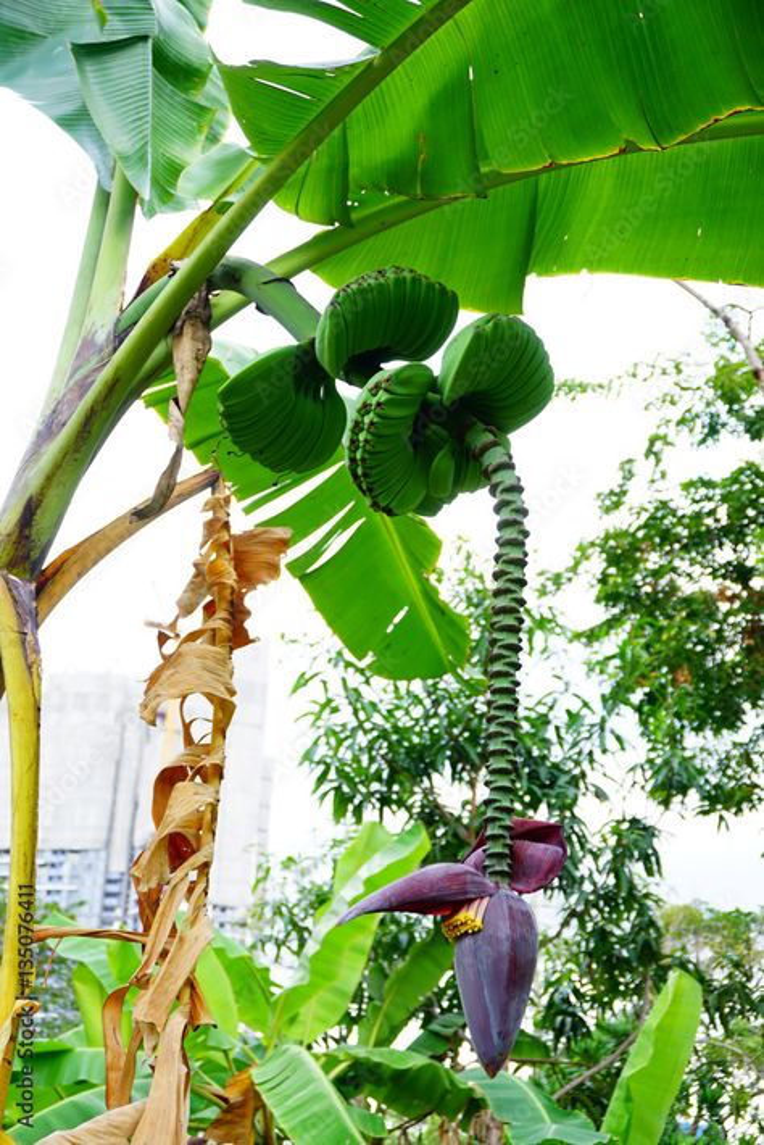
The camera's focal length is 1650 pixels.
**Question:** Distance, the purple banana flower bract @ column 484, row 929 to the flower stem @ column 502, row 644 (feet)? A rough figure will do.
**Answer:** ~1 foot

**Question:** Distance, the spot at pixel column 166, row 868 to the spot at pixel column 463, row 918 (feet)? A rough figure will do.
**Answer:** ~3 feet

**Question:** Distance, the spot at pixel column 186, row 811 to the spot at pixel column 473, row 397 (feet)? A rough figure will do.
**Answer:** ~3 feet

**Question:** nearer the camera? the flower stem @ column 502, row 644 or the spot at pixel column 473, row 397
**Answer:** the flower stem @ column 502, row 644

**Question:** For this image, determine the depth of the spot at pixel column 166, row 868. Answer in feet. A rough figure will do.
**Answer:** ~9 feet

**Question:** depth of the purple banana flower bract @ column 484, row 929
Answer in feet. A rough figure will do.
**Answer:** ~6 feet

